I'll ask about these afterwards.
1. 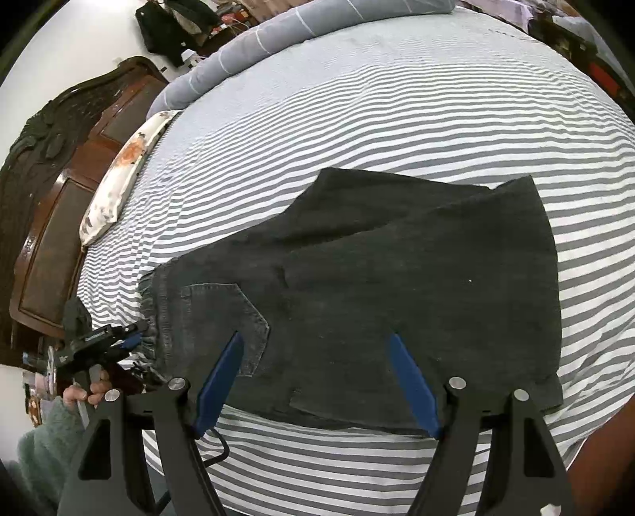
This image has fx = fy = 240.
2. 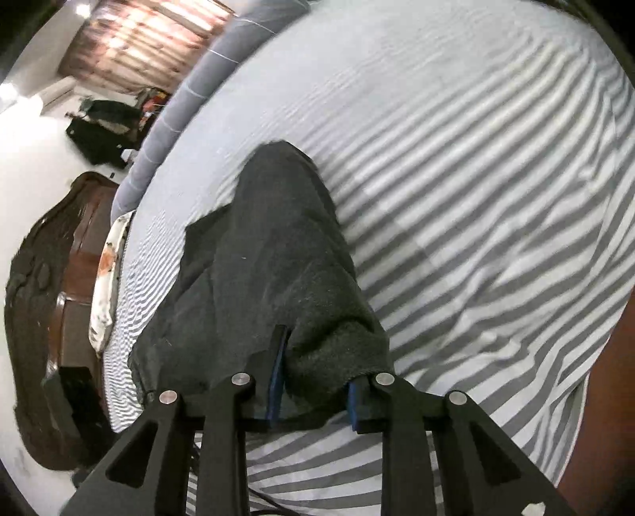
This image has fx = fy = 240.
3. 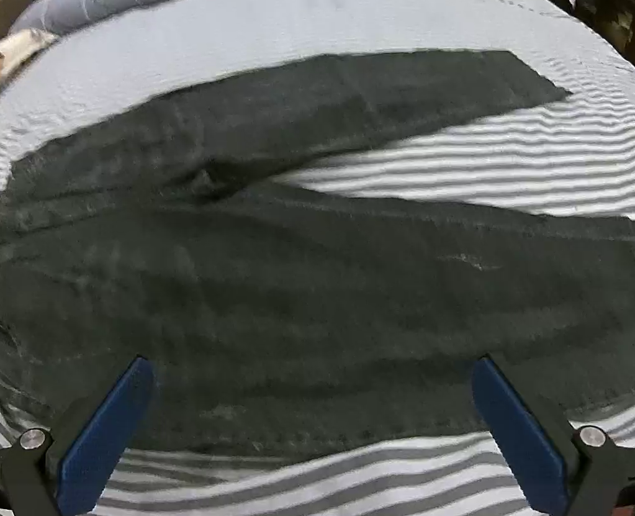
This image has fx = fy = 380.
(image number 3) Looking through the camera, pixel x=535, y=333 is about 25 cm away.
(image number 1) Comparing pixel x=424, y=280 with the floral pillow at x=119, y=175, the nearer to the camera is pixel x=424, y=280.
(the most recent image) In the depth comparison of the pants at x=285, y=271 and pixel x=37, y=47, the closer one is the pants at x=285, y=271.
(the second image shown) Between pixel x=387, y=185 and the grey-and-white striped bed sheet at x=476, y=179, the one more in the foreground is the grey-and-white striped bed sheet at x=476, y=179.
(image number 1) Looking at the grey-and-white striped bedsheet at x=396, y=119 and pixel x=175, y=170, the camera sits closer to the grey-and-white striped bedsheet at x=396, y=119.
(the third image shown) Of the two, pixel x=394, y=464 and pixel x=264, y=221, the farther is pixel x=264, y=221.
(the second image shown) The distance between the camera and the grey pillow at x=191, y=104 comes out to 77 cm.
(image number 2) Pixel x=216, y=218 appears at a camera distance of 27 cm.
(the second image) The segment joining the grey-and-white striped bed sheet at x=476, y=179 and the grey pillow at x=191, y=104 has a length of 112 cm.
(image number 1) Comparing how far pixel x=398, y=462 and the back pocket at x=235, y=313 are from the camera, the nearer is pixel x=398, y=462.
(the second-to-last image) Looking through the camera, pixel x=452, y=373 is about 10 cm away.
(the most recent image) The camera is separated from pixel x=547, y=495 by 6 cm.
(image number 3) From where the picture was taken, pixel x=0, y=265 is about 32 cm away.
